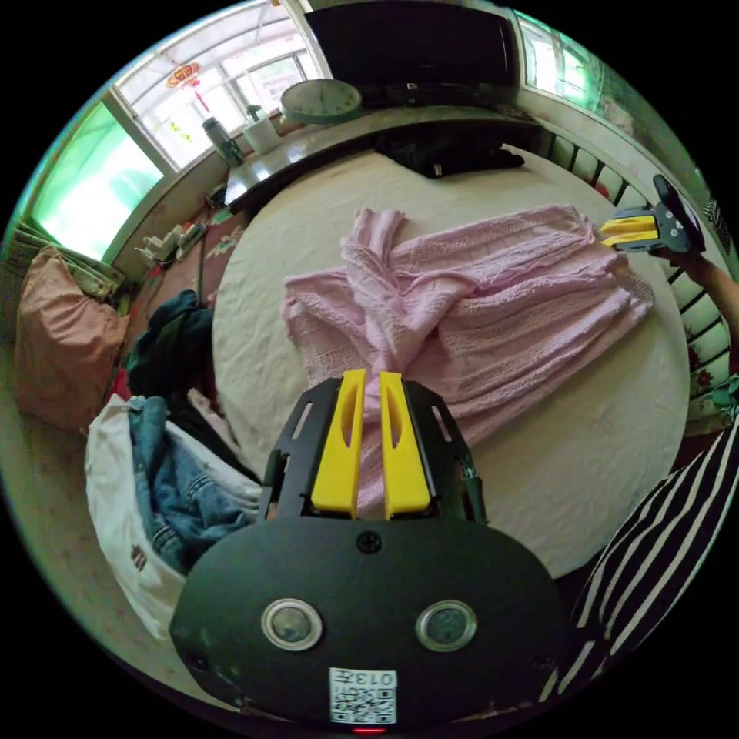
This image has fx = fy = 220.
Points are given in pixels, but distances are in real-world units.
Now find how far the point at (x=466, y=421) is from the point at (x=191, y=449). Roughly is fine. 357mm
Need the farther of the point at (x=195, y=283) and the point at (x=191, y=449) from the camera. the point at (x=195, y=283)
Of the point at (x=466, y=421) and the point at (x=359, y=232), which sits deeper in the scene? the point at (x=359, y=232)
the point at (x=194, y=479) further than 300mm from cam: no
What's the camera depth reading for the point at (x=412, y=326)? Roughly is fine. 201mm
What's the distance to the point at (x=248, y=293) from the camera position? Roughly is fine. 328mm
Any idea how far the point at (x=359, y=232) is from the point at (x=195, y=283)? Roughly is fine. 569mm
